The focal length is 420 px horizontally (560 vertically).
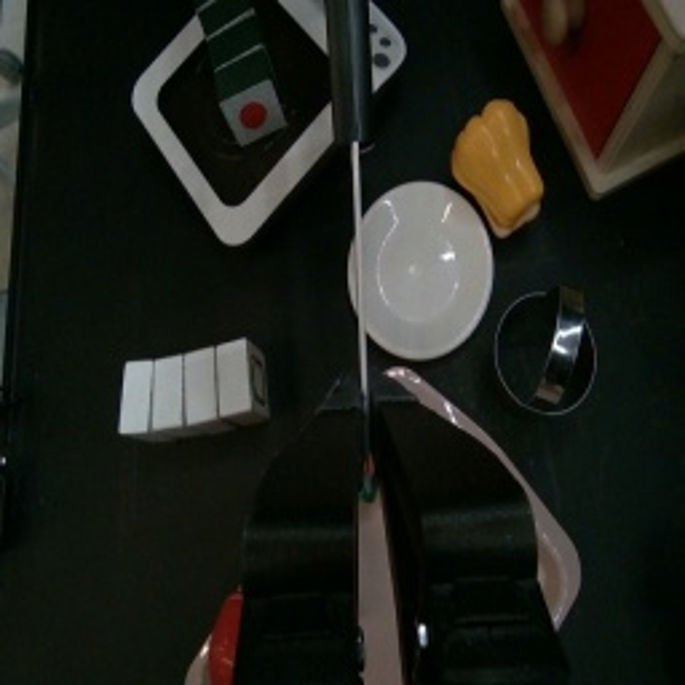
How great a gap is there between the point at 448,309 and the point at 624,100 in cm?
13.9

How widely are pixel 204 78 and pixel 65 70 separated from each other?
0.182 m

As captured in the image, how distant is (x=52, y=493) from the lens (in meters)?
0.321

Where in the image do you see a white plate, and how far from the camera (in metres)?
(429,255), 0.302 metres

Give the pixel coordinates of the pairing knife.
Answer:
[357,242]

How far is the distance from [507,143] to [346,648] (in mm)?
263

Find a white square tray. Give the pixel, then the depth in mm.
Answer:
[188,148], 329 mm

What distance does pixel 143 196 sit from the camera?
14.30 inches

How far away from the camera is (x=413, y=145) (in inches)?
12.92

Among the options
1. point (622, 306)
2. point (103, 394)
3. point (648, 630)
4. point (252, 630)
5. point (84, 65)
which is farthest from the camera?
point (84, 65)

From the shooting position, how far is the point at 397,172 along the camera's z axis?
1.069 feet

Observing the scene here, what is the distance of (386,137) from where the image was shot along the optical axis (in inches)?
13.13

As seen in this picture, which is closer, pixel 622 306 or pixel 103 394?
pixel 622 306

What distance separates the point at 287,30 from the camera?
0.338 meters

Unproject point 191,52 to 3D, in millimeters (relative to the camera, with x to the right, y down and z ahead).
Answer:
(-125, -176, 340)

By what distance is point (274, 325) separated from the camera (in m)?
0.317

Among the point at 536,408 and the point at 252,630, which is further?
the point at 536,408

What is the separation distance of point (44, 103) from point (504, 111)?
425 mm

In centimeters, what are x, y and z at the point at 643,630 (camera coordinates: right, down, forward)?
(17.2, 12.6, 24.0)

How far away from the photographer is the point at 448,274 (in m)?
0.297
